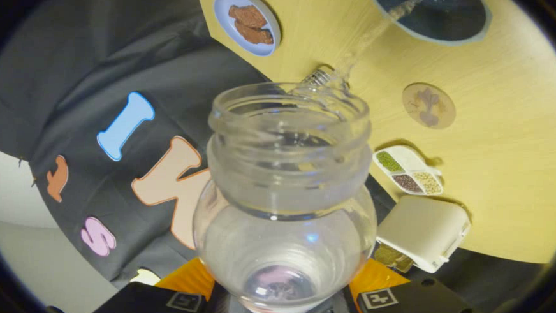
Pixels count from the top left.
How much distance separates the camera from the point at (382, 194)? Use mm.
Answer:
685
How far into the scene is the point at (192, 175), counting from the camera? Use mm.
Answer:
665
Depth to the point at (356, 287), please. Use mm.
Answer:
77
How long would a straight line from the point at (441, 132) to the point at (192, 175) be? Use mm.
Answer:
691
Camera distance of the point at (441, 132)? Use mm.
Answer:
235
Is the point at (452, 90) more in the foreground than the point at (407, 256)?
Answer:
yes
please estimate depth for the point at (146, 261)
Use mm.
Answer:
636
